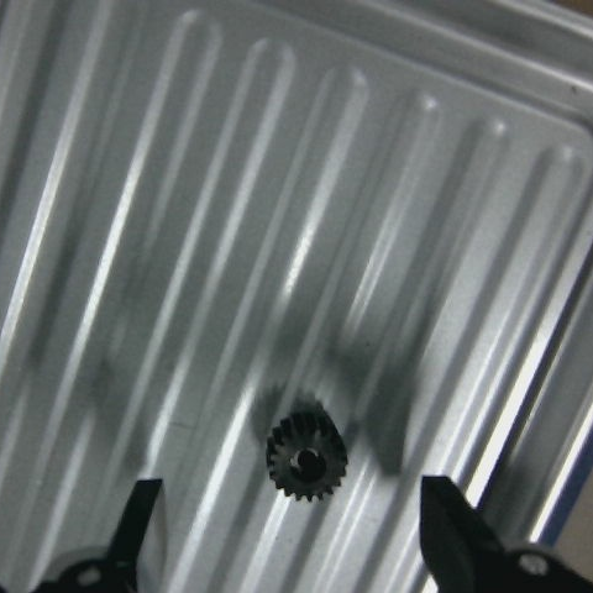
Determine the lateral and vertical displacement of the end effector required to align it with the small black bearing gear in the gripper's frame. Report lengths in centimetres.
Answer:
Correction is 0.3 cm right and 1.5 cm up.
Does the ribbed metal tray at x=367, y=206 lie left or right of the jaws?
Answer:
Easy: right.
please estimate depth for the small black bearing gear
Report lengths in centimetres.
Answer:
The depth is 15.6 cm.
